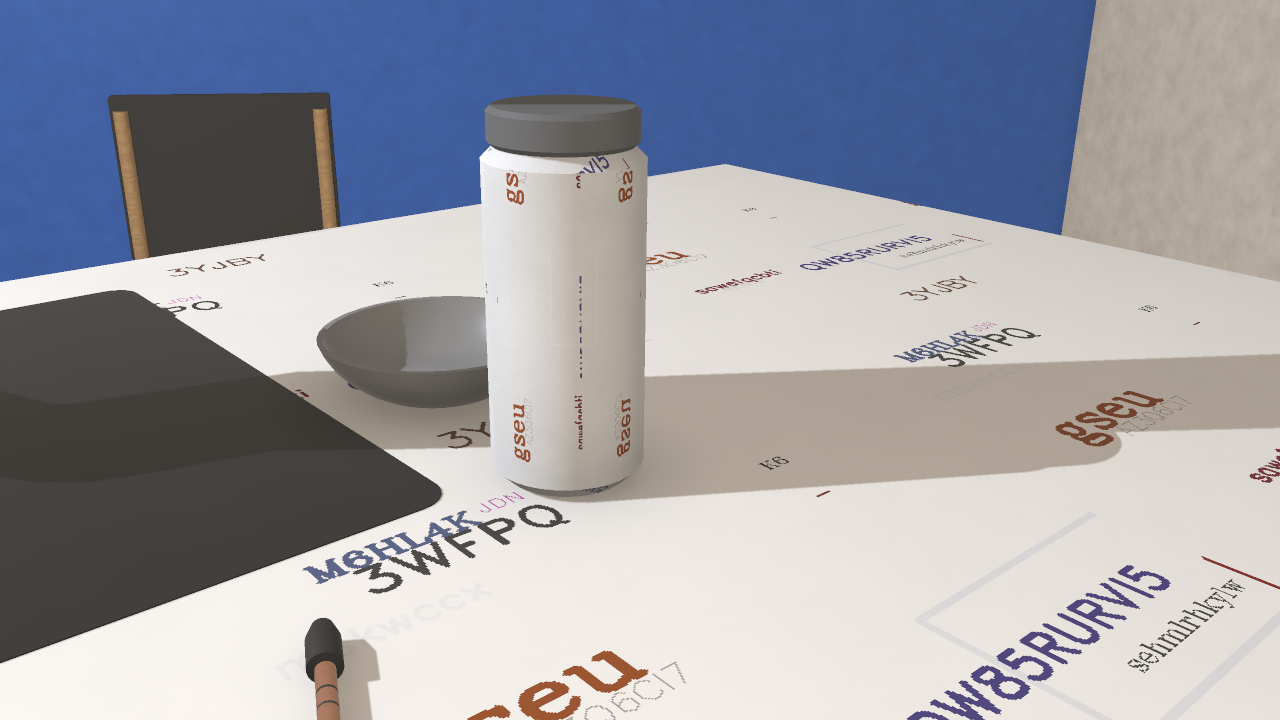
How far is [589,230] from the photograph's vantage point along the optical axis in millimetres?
406

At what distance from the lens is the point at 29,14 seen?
10.076ft

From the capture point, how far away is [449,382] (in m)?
0.497

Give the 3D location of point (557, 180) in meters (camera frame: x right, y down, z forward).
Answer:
(-0.029, -0.064, 0.398)

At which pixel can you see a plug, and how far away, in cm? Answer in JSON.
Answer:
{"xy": [325, 666], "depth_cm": 32.9}

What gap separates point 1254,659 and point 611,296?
246mm

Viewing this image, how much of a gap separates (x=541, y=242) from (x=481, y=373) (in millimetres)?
112

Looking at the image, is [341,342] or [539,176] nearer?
[539,176]

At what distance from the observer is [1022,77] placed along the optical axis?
3.666m

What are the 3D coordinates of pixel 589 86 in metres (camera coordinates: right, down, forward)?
(-0.155, -0.839, 3.419)

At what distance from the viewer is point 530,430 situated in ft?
1.428

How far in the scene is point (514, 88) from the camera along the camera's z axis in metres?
3.380

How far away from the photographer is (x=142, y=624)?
1.192 feet

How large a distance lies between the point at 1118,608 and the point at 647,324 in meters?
0.332

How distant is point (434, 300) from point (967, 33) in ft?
11.024

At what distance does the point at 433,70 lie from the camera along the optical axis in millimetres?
3318

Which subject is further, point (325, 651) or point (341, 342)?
point (341, 342)
